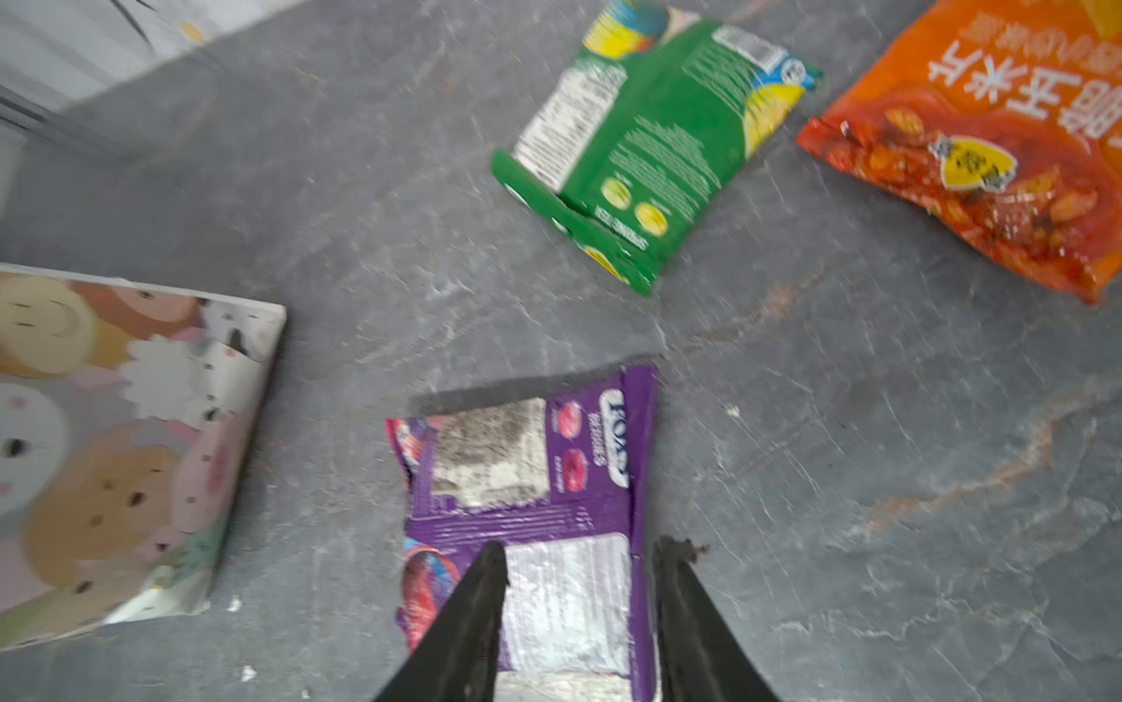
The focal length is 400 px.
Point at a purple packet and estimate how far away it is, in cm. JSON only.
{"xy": [533, 463], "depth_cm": 19.5}
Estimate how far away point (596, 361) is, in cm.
22.8
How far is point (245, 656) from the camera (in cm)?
25.9
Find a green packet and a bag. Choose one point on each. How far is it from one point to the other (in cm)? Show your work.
Green packet: pixel (655, 138), depth ≈ 20.7 cm
Bag: pixel (121, 425), depth ≈ 20.3 cm
Offset across the image ≈ 30.8 cm
Depth offset = 20.7 - 20.3 = 0.4 cm
Total distance = √(offset across the image² + depth offset²) = √(30.8² + 0.4²) = 30.8 cm
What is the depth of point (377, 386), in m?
0.270
